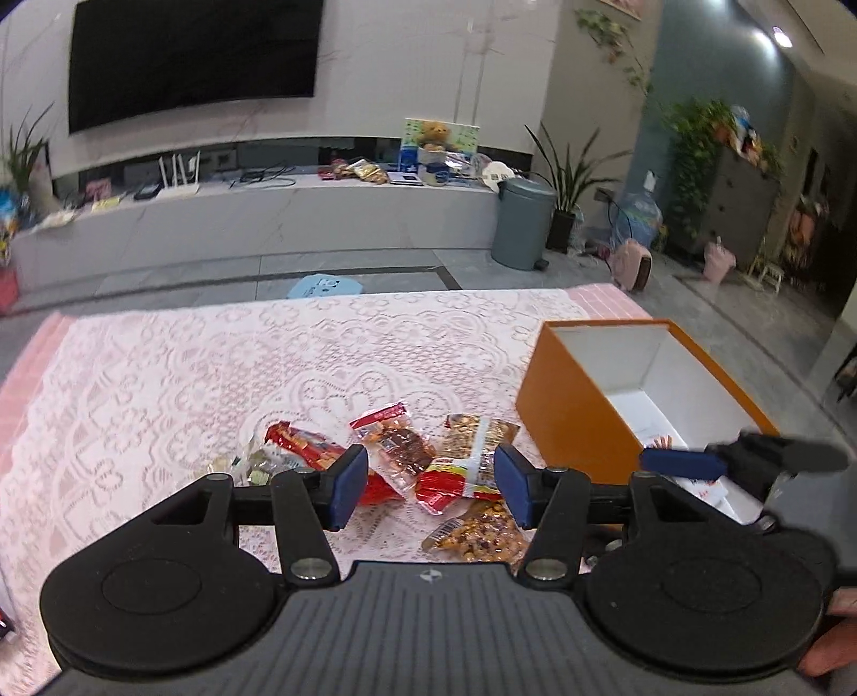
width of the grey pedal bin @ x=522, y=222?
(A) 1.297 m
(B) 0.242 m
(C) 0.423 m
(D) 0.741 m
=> (B)
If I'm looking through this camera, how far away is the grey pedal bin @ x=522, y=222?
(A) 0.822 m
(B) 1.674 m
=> (B)
